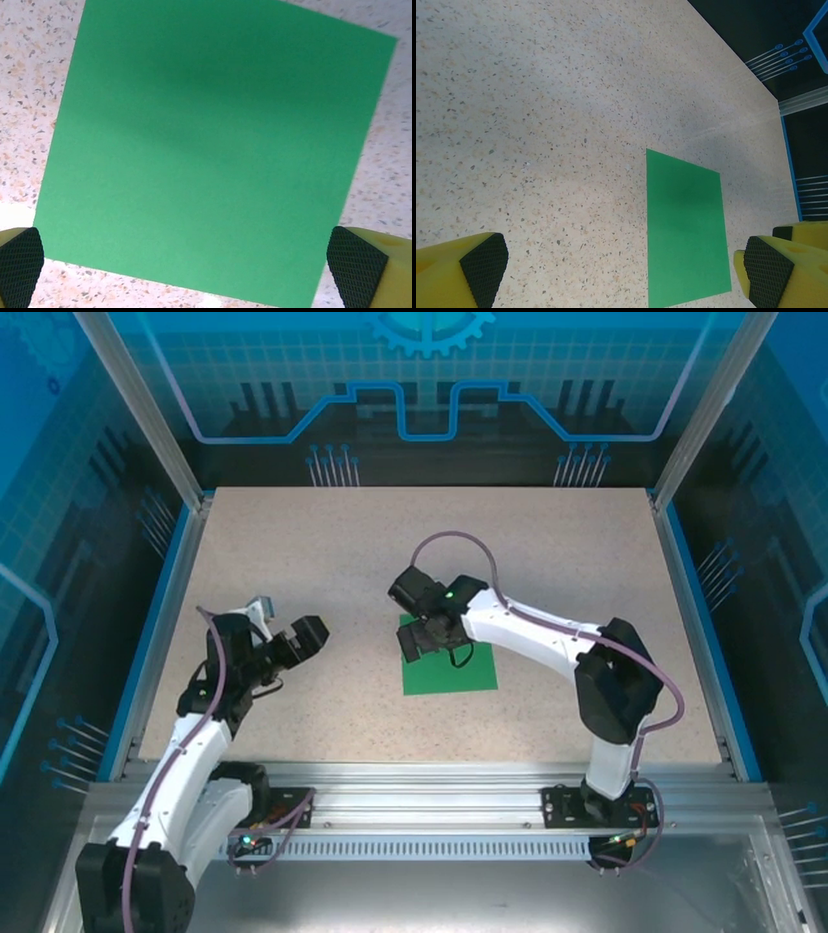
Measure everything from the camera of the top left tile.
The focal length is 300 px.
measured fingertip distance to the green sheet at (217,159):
9.8 cm
